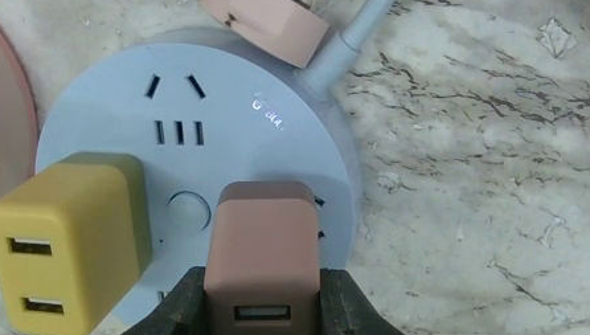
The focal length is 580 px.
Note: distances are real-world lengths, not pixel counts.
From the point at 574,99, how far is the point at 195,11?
125 millimetres

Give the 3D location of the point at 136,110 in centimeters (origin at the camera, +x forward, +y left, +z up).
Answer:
(17.6, 4.8, 1.7)

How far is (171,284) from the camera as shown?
195mm

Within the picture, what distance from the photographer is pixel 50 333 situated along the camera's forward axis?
0.15 meters

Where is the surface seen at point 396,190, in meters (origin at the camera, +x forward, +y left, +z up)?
(0.202, -0.036, -0.008)

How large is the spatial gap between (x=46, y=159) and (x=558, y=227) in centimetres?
17.3

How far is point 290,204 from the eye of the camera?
0.483ft

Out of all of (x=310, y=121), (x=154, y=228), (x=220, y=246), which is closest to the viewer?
(x=220, y=246)

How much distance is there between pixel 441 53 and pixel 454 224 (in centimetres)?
6.0

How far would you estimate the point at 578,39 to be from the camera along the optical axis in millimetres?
176

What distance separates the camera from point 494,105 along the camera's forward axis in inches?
7.34

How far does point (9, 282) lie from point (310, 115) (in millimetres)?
94

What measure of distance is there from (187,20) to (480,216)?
120mm

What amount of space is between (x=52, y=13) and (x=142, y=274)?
9.6 centimetres

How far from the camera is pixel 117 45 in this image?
0.661ft

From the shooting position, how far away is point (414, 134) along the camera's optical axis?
19.4 centimetres

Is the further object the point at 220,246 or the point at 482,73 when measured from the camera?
the point at 482,73

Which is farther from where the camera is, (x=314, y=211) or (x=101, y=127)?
(x=101, y=127)

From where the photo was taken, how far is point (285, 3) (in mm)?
156

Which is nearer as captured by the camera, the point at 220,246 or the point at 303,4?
the point at 220,246

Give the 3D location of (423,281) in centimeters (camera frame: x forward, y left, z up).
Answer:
(21.2, -4.8, -4.3)

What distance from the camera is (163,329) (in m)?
0.10

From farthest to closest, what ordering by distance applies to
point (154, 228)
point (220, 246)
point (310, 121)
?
point (154, 228) > point (310, 121) > point (220, 246)
